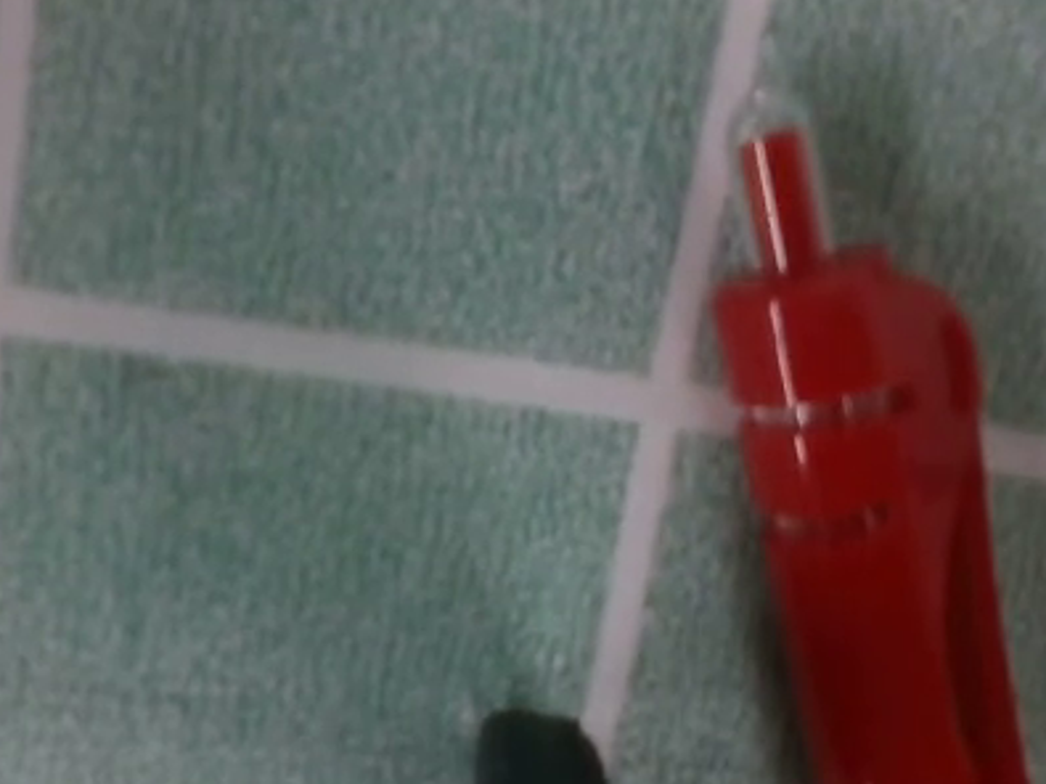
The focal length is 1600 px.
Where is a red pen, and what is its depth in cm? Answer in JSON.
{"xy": [851, 364], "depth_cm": 10.5}
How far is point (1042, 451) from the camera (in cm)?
11.8
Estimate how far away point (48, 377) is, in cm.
10.8
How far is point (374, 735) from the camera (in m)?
0.12
